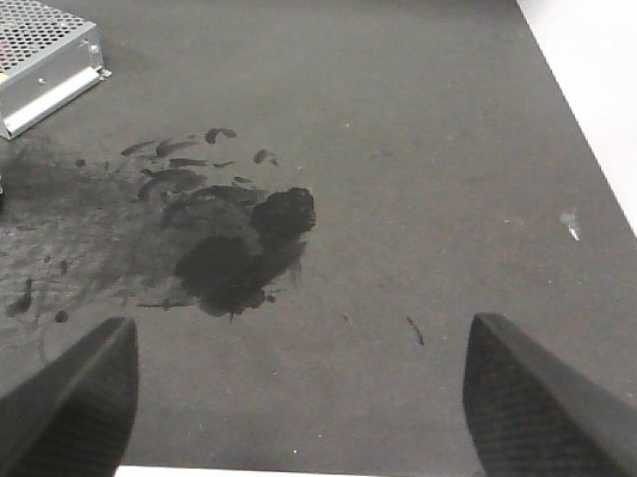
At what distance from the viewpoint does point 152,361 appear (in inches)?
11.49

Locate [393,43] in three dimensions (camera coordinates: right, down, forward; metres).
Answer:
(0.066, -0.170, 0.510)

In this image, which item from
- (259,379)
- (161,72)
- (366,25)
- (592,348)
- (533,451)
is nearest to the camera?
(533,451)

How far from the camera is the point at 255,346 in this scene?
302mm

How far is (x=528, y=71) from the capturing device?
495 mm

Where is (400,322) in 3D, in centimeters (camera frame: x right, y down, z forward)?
(4.4, 4.5, 31.9)

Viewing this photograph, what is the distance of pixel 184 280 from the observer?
0.33m

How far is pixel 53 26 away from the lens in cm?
41.4

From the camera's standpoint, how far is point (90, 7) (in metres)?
0.51

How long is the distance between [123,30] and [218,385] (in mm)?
341

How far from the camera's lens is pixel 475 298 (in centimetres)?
33.4

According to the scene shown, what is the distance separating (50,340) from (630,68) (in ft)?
1.26

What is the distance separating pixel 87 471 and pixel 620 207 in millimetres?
381

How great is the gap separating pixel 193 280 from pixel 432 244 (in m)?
0.14

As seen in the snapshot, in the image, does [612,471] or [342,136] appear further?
[342,136]

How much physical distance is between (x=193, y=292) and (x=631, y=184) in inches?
11.07

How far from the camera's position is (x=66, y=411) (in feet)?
0.28

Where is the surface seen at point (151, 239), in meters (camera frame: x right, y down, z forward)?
(-0.097, 0.001, 0.343)

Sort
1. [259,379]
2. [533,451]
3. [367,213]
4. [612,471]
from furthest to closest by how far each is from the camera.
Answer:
[367,213]
[259,379]
[533,451]
[612,471]

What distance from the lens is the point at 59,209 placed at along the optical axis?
0.35 meters

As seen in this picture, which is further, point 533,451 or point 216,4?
point 216,4

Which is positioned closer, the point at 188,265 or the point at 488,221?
the point at 188,265

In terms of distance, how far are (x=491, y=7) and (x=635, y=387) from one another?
1.295 ft
